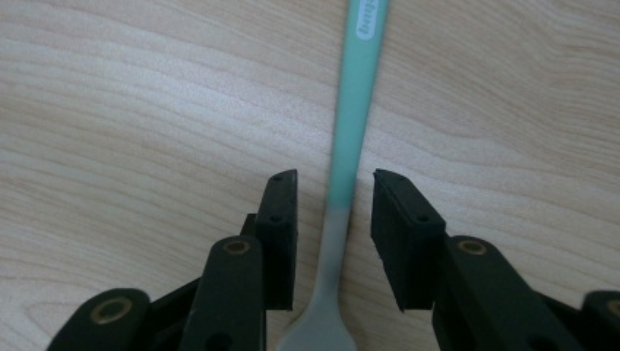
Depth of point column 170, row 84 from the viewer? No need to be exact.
~13 cm.
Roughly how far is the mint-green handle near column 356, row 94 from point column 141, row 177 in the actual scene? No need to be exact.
~9 cm.
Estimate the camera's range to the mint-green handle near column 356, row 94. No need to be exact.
~12 cm.
